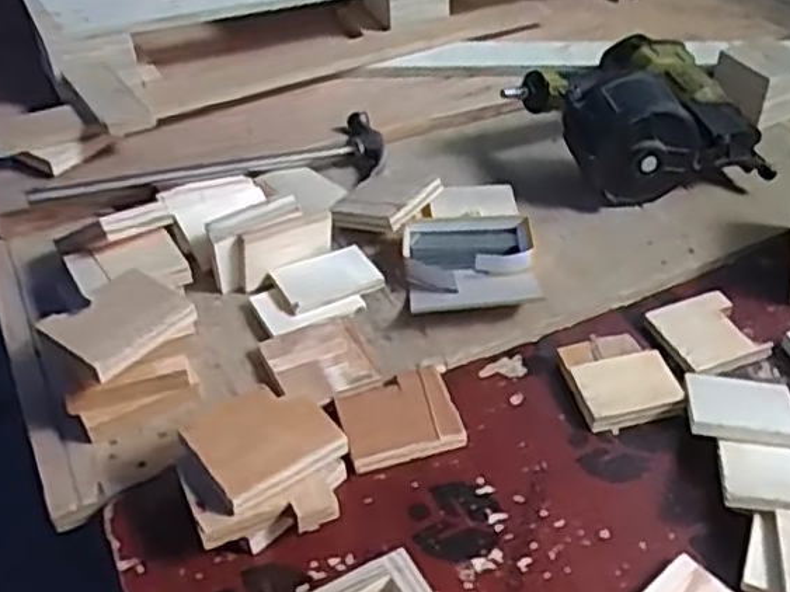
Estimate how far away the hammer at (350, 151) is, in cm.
90.7
